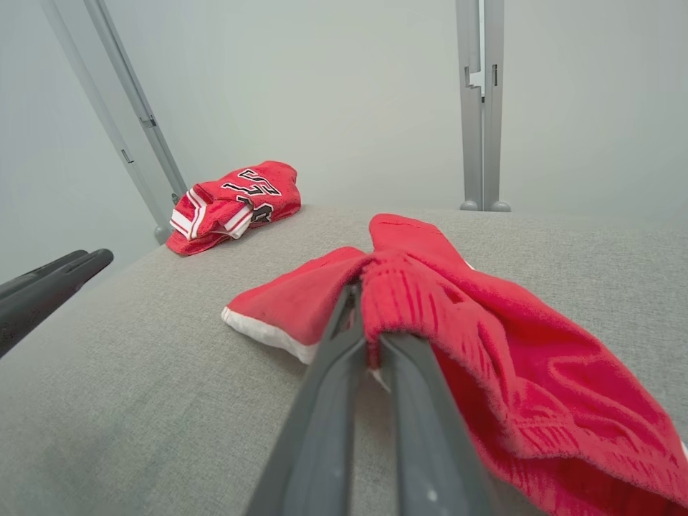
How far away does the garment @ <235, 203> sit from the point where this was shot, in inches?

~19.8in.

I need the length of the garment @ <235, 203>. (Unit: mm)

~201mm.

